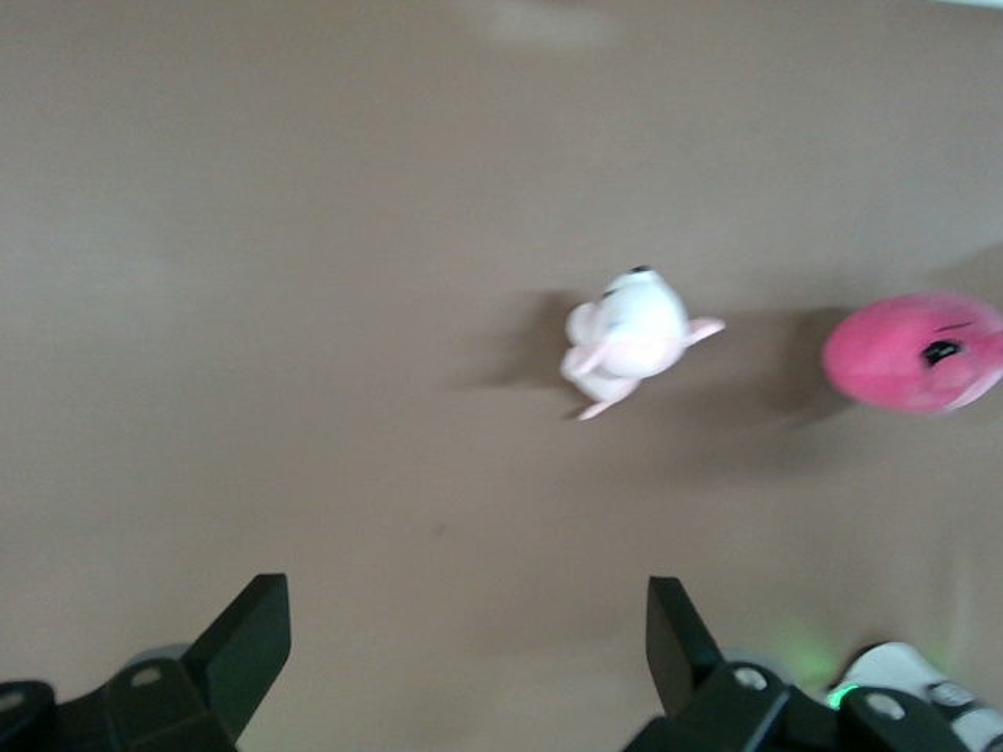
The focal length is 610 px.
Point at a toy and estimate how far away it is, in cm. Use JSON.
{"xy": [629, 336], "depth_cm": 59.5}
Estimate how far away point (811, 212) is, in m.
0.813
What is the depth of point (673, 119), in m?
0.754
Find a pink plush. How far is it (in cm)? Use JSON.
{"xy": [920, 351], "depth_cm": 66.3}
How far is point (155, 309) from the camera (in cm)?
64.0
